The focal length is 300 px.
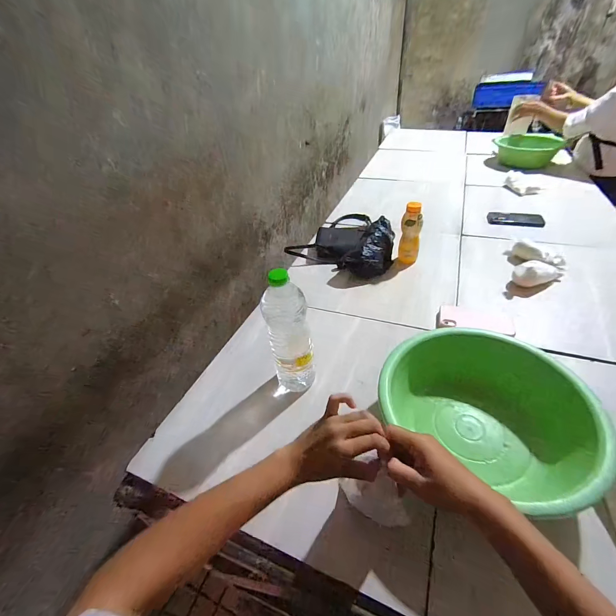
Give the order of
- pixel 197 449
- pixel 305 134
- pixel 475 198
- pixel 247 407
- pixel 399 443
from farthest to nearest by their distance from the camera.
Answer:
1. pixel 305 134
2. pixel 475 198
3. pixel 247 407
4. pixel 197 449
5. pixel 399 443

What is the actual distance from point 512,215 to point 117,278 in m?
1.289

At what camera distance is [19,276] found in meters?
0.610

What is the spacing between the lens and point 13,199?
565 millimetres

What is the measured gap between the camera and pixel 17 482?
26.92 inches

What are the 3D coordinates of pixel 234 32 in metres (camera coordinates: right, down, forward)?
(-0.248, -0.923, 1.016)

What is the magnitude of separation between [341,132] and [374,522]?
2373mm

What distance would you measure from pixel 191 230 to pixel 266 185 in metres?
0.524

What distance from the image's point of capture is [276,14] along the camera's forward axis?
1.168 metres

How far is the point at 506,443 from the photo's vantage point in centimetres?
48.4

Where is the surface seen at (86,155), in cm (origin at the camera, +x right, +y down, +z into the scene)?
(-49.8, -34.3, 68.0)

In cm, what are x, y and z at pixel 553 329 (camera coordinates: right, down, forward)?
(53.8, 4.7, 65.3)

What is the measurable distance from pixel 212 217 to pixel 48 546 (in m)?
1.021

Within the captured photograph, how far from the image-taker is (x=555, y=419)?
0.443 metres

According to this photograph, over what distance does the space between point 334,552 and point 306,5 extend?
1.990 m

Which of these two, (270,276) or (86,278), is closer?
(270,276)

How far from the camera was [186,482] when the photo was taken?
49.7cm

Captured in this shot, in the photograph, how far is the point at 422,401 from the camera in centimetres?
55.0

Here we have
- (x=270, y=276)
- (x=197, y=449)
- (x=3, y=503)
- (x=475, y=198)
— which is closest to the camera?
(x=270, y=276)

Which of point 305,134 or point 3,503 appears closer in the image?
point 3,503

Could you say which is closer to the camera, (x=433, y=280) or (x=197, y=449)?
(x=197, y=449)

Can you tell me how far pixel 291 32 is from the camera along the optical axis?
4.153 feet

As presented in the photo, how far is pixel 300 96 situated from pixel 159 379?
1.454 metres
